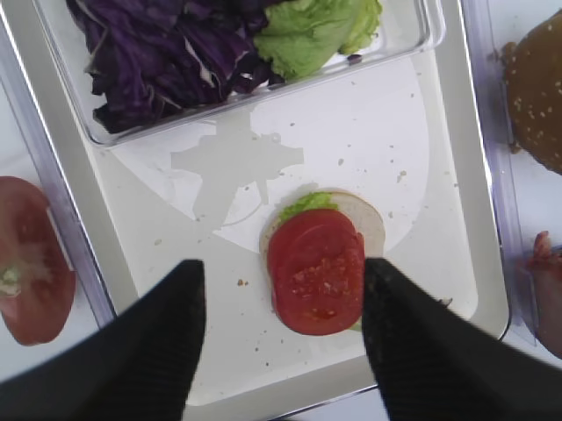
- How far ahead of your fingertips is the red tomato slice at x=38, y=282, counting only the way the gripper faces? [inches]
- Approx. 4.1 inches.
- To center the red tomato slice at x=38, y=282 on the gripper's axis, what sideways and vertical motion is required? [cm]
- 13.5 centimeters left, then 6.6 centimeters down.
